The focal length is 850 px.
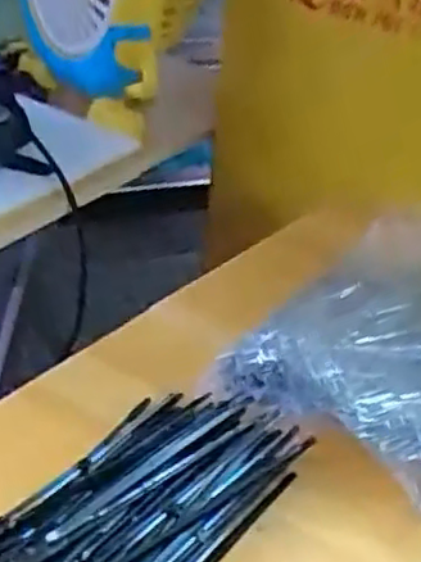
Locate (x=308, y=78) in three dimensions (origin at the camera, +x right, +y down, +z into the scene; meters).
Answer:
(0.092, -0.184, 0.837)

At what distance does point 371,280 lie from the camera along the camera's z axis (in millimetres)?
597

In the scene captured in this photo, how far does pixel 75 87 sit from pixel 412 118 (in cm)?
34.7

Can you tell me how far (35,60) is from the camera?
98.0 centimetres

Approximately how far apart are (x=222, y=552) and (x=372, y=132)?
0.537 metres

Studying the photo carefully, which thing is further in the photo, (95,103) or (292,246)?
(95,103)

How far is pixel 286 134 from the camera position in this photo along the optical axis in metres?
0.898

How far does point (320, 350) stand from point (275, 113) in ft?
1.409

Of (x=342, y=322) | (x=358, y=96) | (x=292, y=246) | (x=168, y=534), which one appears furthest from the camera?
(x=358, y=96)

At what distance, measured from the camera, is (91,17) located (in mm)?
893

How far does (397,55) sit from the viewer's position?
78.1cm

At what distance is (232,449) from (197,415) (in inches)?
1.53

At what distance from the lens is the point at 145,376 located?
53.8cm

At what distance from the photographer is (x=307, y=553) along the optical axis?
1.406 ft

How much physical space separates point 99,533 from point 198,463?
0.243ft

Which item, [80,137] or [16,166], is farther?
[80,137]

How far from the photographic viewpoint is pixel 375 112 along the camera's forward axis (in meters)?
0.840

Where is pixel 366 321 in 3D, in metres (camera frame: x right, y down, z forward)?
(0.100, 0.027, 0.550)

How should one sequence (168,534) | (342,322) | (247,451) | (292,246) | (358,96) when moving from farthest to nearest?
1. (358,96)
2. (292,246)
3. (342,322)
4. (247,451)
5. (168,534)

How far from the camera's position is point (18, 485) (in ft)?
1.496

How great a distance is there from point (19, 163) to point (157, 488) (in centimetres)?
42.2

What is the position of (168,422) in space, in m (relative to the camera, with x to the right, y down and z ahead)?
(-0.024, 0.083, 0.493)

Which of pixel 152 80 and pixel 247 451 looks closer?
pixel 247 451
